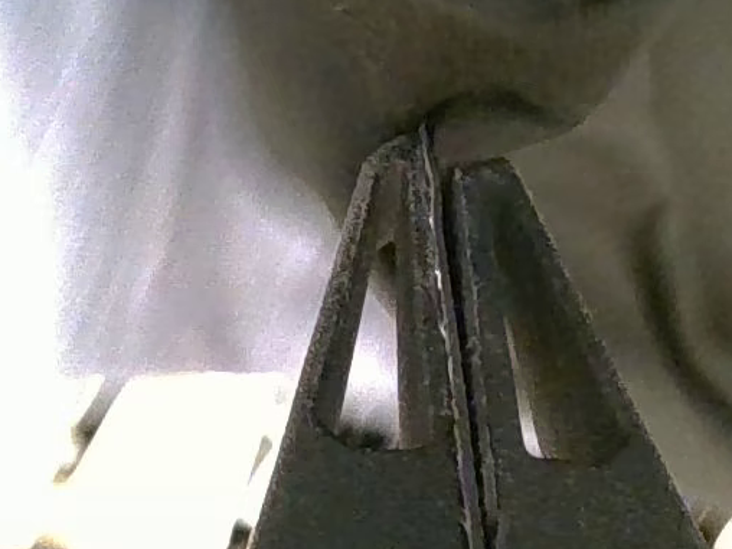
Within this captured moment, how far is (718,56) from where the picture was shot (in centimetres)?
16.3

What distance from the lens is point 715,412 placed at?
0.201 metres

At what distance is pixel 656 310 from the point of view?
18.6cm

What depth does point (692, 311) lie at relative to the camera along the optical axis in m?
0.187

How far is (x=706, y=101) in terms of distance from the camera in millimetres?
166

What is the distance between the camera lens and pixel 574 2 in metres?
0.149

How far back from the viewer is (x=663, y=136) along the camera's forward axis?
0.554ft

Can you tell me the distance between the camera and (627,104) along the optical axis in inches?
6.47

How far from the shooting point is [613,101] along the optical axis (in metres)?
0.164
